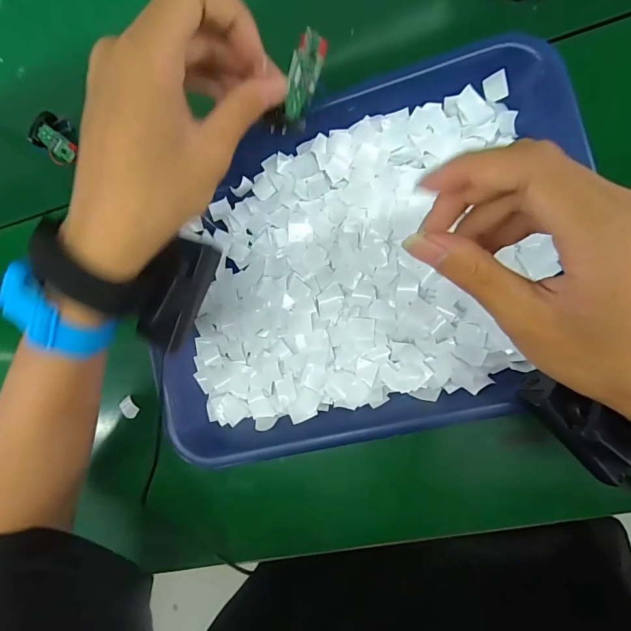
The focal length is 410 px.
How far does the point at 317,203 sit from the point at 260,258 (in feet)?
0.210

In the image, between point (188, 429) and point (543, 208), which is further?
point (188, 429)

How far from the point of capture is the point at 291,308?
1.059ft

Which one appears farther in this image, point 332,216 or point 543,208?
point 332,216

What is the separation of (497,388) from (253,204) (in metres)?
0.233

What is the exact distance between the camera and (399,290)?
304mm

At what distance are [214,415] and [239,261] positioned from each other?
0.129m

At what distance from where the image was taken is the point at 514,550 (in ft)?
0.964

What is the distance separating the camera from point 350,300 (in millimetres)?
314

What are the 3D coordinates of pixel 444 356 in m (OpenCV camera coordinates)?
(0.093, 0.030, 0.296)

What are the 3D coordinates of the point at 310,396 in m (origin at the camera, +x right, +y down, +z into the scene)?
(-0.004, 0.062, 0.315)

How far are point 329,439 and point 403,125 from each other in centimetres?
23.9

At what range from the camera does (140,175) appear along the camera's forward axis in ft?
0.613

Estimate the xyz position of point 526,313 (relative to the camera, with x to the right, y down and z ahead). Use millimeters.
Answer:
(90, -1, 174)

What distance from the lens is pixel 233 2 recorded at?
0.604 feet

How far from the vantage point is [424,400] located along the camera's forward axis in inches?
11.46

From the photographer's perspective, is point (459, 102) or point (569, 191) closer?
point (569, 191)

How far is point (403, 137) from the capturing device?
1.003 ft

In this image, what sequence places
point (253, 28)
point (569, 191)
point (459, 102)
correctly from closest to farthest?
point (569, 191) < point (253, 28) < point (459, 102)

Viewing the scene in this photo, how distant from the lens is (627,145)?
1.967 feet

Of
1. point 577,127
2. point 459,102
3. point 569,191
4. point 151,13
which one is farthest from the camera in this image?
point 459,102

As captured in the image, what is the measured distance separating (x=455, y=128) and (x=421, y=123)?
26 mm

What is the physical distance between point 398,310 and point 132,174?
19.8 centimetres
